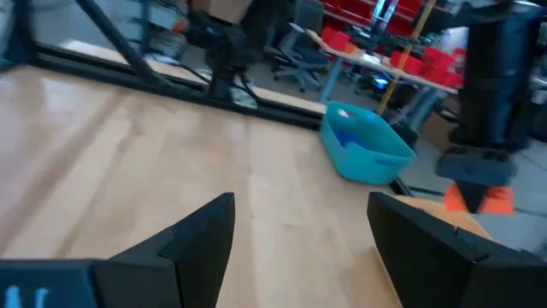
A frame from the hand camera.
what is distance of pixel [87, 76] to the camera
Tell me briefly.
Close to 518 mm.
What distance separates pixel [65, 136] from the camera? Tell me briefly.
380 mm from the camera.
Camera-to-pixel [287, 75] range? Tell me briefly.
Approximately 3530 mm.
